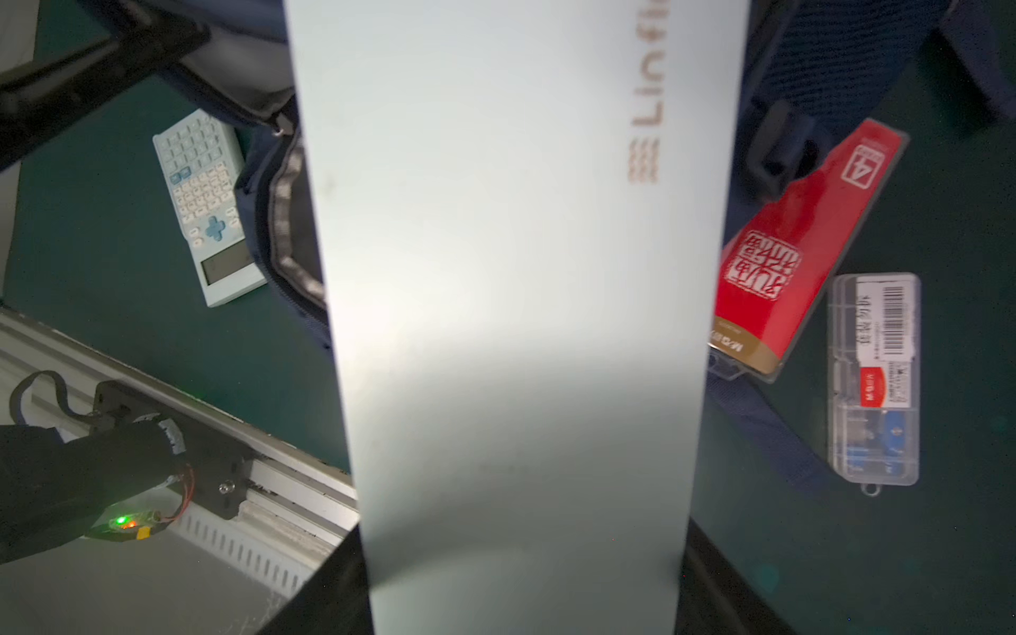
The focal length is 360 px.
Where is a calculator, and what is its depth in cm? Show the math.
Position in the image: (199, 151)
Endpoints: (187, 116), (241, 294)
Span in pixels = √((241 − 187)² + (294 − 116)²) = 186 px
Actual span ≈ 17.1 cm
Distance = focal length × actual span ÷ span in pixels = 360 × 17.1 ÷ 186 = 33.1 cm
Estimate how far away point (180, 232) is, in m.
0.365
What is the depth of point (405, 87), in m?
0.049
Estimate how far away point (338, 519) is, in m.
0.338
